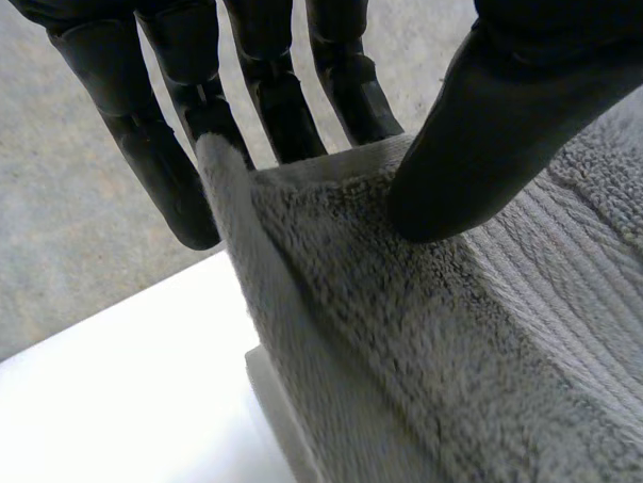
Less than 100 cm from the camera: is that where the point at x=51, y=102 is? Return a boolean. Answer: true
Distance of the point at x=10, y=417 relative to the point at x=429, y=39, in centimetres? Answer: Between the point at x=429, y=39 and the point at x=10, y=417, the distance is 78.8 cm.
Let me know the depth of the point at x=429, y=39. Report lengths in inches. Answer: The distance from the camera to the point at x=429, y=39 is 29.0 in.
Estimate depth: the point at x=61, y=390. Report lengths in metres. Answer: The point at x=61, y=390 is at a depth of 0.380 m.
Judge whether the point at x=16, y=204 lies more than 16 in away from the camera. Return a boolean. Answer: true
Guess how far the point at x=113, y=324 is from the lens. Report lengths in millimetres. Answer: The point at x=113, y=324 is at a depth of 497 mm.
